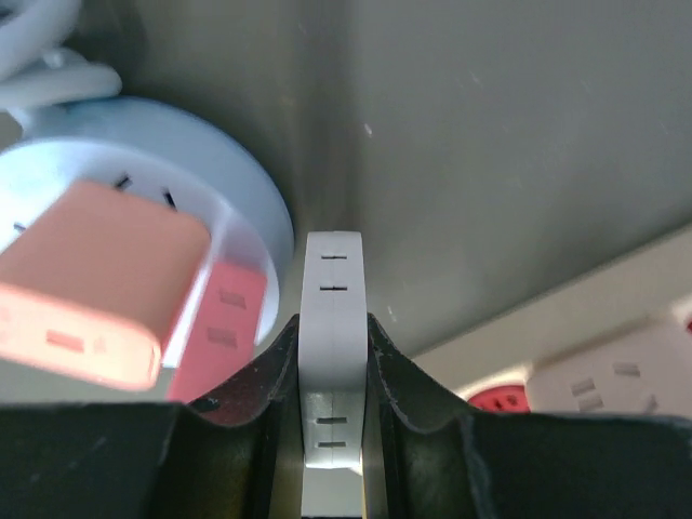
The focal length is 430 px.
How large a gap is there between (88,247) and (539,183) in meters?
0.138

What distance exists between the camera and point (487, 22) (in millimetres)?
114

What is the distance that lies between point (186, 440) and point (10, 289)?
0.263ft

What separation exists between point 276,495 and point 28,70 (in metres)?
0.112

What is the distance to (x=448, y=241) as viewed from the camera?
16.3cm

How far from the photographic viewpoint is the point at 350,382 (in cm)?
10.0

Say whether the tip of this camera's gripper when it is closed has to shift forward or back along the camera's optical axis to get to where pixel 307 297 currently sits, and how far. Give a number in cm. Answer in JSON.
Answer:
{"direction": "back", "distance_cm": 4.1}

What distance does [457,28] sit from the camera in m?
0.116

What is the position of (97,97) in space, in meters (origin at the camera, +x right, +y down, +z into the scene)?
(-0.070, -0.047, 0.118)

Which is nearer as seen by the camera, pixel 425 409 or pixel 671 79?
pixel 425 409

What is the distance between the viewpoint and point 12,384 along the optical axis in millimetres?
242

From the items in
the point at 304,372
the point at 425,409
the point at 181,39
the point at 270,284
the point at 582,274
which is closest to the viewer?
the point at 425,409

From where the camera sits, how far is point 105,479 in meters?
0.030

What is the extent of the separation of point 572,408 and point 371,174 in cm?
10.5

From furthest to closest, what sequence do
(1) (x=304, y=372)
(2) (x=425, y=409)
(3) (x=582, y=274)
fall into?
(3) (x=582, y=274) > (1) (x=304, y=372) > (2) (x=425, y=409)

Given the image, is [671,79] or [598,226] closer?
[671,79]

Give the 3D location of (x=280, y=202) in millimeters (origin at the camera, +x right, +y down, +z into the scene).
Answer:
(-22, -21, 146)

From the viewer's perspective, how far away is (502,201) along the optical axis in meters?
0.151

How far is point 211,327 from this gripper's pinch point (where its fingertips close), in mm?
44

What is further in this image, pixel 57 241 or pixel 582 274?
pixel 582 274

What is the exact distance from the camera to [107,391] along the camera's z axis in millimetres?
244

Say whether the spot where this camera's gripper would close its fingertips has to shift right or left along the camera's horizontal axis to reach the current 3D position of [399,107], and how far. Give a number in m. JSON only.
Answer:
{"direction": "right", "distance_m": 0.020}

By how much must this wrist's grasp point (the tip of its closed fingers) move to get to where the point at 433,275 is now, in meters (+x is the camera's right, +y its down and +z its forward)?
(0.040, -0.015, 0.025)

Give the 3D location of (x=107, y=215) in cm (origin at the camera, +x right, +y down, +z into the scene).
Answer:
(-6.2, -1.2, 10.9)

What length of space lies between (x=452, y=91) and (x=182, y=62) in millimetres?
81

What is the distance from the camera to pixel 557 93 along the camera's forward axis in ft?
0.412

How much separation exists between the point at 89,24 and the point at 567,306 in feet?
0.620
